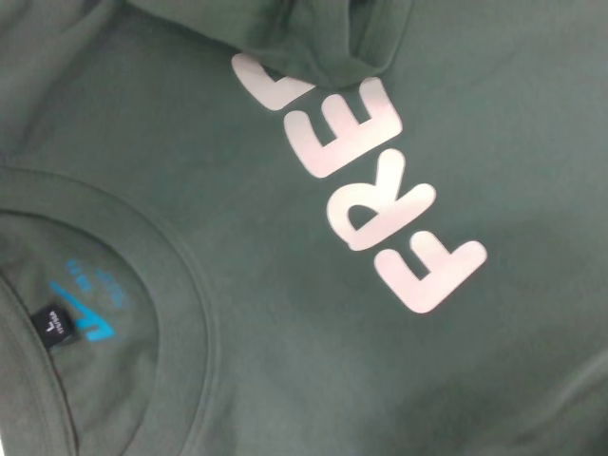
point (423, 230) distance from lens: 27.2 cm.
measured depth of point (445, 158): 28.0 cm.
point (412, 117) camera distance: 28.3 cm.
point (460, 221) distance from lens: 27.4 cm.
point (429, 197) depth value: 27.5 cm.
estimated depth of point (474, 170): 28.0 cm.
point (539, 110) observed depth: 28.8 cm.
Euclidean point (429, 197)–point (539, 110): 7.3 cm.
